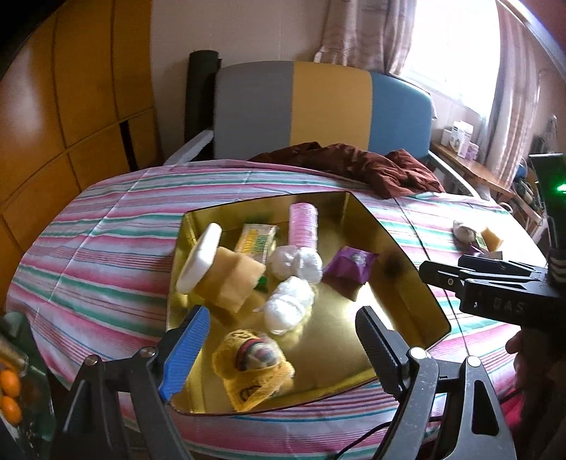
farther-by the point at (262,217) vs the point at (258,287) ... 0.076 m
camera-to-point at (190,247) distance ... 0.314 m
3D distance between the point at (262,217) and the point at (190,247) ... 0.124 m
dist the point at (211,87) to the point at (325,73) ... 0.570 m
